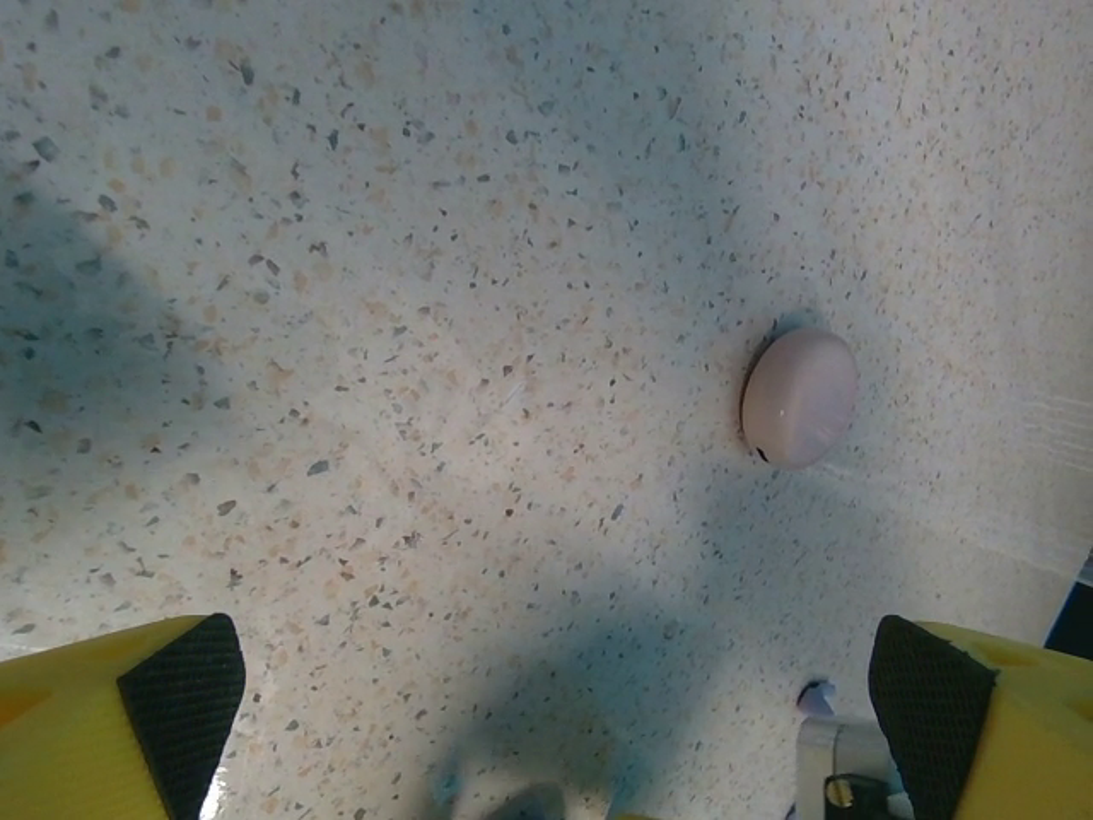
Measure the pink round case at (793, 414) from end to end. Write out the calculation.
True size ≈ 4.8 cm
Edge pixels: (782, 467), (813, 327)
Size in pixels = √((813 − 782)² + (467 − 327)²) = 143 px
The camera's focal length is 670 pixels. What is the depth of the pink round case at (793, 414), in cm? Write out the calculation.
Depth = focal length × true size ÷ size in pixels = 670 × 4.8 ÷ 143 = 22.5 cm
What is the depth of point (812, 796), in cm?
15.7
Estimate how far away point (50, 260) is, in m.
0.101
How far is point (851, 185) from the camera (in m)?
0.234
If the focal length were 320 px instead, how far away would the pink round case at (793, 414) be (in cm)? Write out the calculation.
Depth = focal length × true size ÷ size in pixels = 320 × 4.8 ÷ 143 = 10.7 cm
